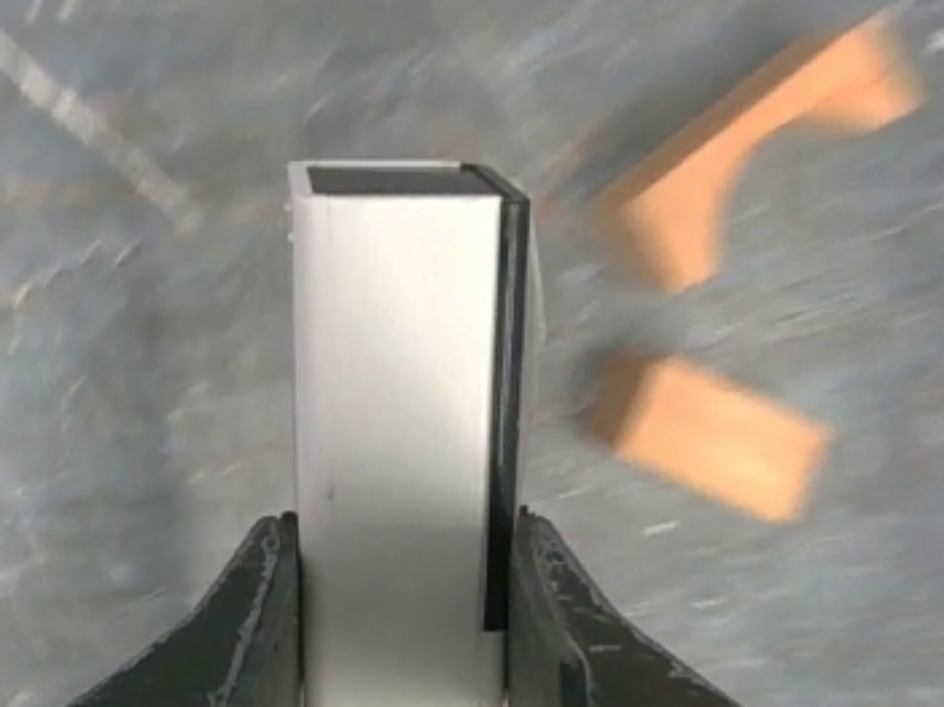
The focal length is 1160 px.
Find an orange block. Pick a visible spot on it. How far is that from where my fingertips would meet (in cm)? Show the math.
Where the fingertips would meet: pixel (409, 551), depth ≈ 14.9 cm
Orange block: pixel (681, 423), depth ≈ 26.7 cm
Forward = object depth - fingertip depth = 26.7 - 14.9 = 11.8 cm
Right of the fingertips ≈ 6.1 cm
Down from the fingertips ≈ -1.4 cm
Distance = sqrt(forward^2 + right^2 + down^2) = sqrt(11.8^2 + 6.1^2 + (-1.4)^2) = 13.4 cm
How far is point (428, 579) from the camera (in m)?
0.131
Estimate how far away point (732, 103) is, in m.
0.274
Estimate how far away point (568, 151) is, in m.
0.276
